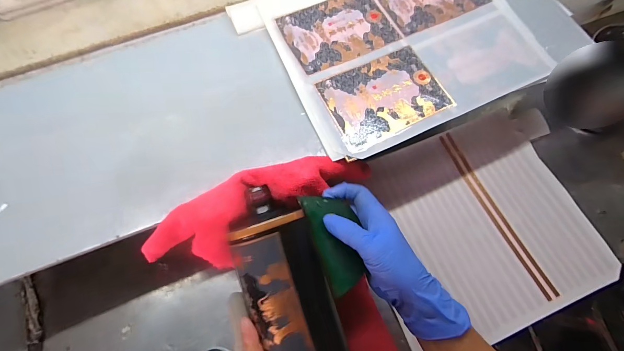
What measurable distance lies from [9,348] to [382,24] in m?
0.616

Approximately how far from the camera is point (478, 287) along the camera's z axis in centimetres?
39.8

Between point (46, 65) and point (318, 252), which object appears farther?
point (46, 65)

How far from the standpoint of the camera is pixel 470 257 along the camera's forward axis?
16.23 inches

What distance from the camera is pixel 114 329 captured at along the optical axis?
0.378 m

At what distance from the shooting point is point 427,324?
10.85 inches

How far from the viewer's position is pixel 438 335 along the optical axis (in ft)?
0.902

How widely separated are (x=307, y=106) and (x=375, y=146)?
3.51 inches

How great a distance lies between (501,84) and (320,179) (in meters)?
0.250

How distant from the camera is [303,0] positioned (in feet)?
1.313

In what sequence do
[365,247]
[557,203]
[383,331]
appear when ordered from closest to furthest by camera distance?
[365,247] < [383,331] < [557,203]

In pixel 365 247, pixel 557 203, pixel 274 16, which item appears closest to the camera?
pixel 365 247

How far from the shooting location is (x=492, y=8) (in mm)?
410

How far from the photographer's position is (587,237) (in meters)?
0.419

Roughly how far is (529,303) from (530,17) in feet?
1.232

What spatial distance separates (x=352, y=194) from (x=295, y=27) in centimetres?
22.8

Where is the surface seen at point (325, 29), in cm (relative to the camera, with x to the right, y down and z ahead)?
(1.7, -18.6, 39.2)

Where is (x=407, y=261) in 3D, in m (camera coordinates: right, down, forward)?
(0.086, 0.078, 0.277)

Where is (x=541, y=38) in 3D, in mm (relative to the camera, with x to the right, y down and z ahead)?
(296, -176, 395)

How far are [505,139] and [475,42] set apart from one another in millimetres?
164

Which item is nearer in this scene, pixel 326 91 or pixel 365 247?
pixel 365 247

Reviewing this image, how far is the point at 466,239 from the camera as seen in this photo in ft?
1.380

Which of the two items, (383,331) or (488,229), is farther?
(488,229)
